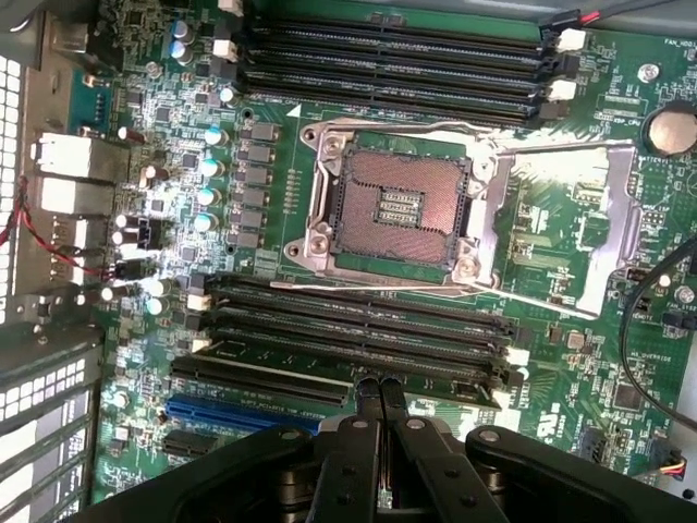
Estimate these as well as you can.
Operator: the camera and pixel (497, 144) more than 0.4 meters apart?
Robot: No
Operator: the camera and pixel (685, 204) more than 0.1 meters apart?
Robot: Yes
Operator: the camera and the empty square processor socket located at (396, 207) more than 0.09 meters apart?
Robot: Yes
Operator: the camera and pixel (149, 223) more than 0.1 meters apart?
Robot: Yes
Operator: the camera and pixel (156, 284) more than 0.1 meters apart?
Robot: Yes
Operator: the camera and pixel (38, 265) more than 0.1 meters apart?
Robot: Yes
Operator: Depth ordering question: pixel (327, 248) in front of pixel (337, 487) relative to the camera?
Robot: No
